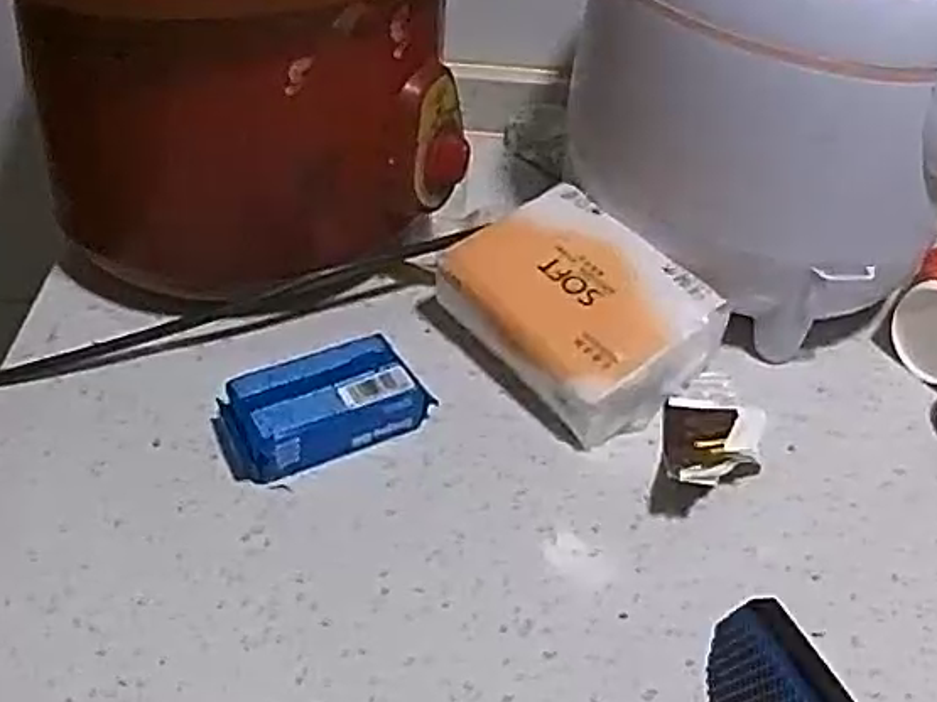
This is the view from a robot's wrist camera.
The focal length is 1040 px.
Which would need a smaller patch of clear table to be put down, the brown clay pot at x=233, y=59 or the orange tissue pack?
the orange tissue pack
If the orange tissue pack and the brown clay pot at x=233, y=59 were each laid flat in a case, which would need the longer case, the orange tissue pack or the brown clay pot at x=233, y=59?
the brown clay pot
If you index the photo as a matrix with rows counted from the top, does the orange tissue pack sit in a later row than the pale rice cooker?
yes
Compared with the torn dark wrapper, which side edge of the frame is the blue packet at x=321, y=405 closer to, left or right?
left
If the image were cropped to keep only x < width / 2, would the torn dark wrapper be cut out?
yes
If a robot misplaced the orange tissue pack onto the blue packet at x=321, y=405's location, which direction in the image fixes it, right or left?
right
